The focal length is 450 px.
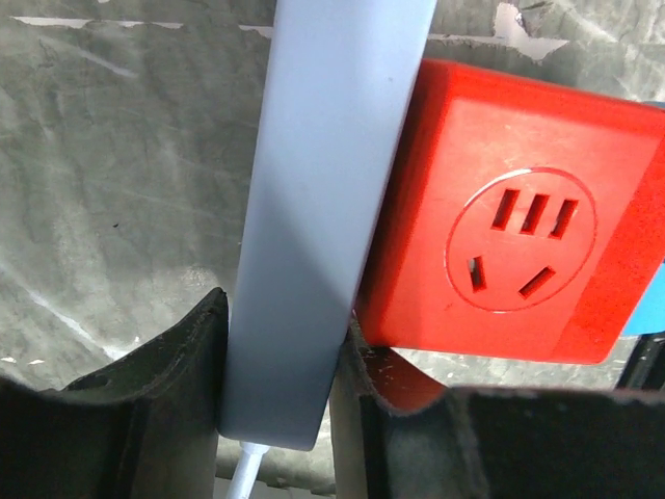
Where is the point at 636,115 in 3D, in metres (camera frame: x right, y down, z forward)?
(0.055, -0.024, 0.085)

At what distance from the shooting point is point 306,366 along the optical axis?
0.343 feet

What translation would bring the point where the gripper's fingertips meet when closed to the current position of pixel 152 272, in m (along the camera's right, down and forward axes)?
(-0.046, -0.010, 0.004)

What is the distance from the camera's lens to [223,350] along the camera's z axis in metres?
0.116

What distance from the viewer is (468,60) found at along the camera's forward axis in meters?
0.155

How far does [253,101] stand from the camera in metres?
0.138

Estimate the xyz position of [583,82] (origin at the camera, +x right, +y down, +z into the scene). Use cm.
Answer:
(9.3, -6.2, 17.3)

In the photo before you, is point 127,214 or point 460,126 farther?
point 127,214

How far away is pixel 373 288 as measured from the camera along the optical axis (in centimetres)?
9.9

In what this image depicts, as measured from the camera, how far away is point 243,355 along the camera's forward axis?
4.03 inches

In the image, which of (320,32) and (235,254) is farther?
(235,254)

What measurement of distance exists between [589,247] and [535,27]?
0.099 meters

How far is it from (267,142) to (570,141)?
5.5 centimetres

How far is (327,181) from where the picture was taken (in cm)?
8.7

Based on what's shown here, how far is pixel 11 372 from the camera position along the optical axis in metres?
0.152

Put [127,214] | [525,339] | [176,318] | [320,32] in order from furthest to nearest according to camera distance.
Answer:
[176,318] > [127,214] > [525,339] > [320,32]

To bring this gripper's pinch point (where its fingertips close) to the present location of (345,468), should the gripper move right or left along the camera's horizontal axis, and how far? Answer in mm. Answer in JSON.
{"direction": "right", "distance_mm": 19}

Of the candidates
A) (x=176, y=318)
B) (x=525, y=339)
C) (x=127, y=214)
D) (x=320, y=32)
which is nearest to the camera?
(x=320, y=32)

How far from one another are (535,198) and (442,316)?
30 millimetres

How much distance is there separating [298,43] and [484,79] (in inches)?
1.28

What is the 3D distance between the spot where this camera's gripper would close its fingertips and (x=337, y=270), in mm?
58

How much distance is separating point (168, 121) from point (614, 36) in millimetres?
160

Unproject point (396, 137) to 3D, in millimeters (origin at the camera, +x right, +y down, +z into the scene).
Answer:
(12, -21, 84)

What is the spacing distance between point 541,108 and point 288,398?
81 mm

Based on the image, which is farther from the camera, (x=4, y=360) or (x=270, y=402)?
(x=4, y=360)

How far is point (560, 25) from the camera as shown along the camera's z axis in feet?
0.525

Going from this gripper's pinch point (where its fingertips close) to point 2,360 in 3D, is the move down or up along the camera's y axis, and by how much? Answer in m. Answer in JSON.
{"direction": "down", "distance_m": 0.021}
